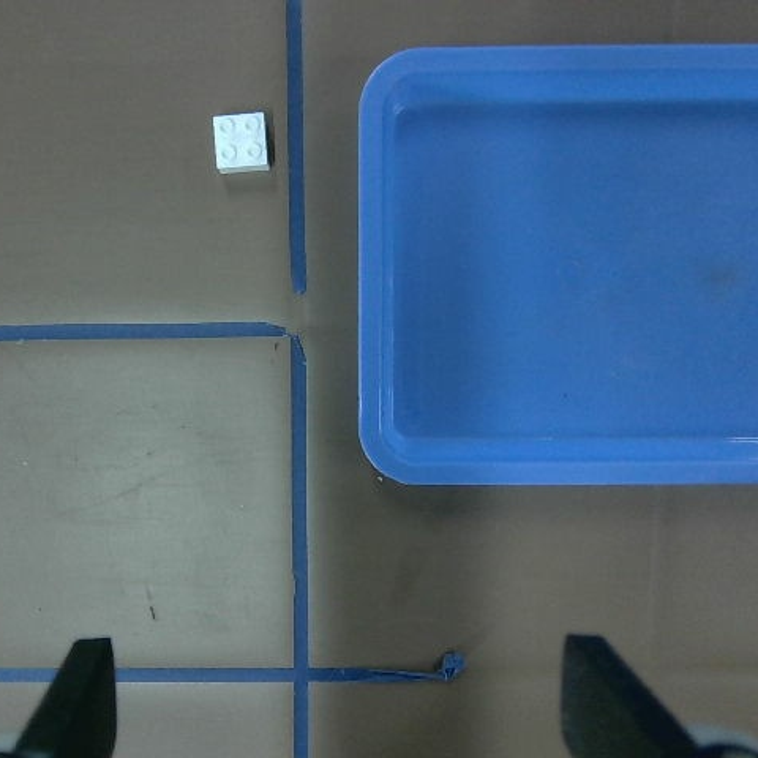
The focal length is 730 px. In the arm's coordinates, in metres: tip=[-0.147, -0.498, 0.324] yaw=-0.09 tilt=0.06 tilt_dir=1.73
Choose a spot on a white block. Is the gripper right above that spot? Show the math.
White block: pixel (240, 133)
Going straight down, the gripper lands at: (315, 440)
Error right in the picture: about -0.043 m
Error up in the picture: about 0.200 m
Picture right, in the arm's axes = (cos(yaw), sin(yaw)) = (cos(-0.09), sin(-0.09)) = (0.996, -0.090)
Picture up, in the arm's axes = (-sin(yaw), cos(yaw)) = (0.090, 0.996)
Move = error right * picture right + error up * picture up = -0.043 * (0.996, -0.090) + 0.200 * (0.090, 0.996) = (-0.025, 0.203) m
Goal = tip + move = (-0.147, -0.498) + (-0.025, 0.203) = (-0.172, -0.295) m
Distance to move = sqrt((-0.025)^2 + 0.203^2) = 0.205 m
Lined up (within 0.02 m)? 0.205 >= 0.02, so no
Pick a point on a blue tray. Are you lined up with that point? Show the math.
Blue tray: pixel (574, 206)
Going straight down, the gripper lands at: (315, 440)
Error right in the picture: about 0.170 m
Error up in the picture: about 0.150 m
Picture right, in the arm's axes = (cos(yaw), sin(yaw)) = (cos(-0.09), sin(-0.09)) = (0.996, -0.090)
Picture up, in the arm's axes = (-sin(yaw), cos(yaw)) = (0.090, 0.996)
Move = error right * picture right + error up * picture up = 0.170 * (0.996, -0.090) + 0.150 * (0.090, 0.996) = (0.183, 0.134) m
Goal = tip + move = (-0.147, -0.498) + (0.183, 0.134) = (0.036, -0.364) m
Distance to move = sqrt(0.183^2 + 0.134^2) = 0.227 m
Lined up (within 0.02 m)? 0.227 >= 0.02, so no
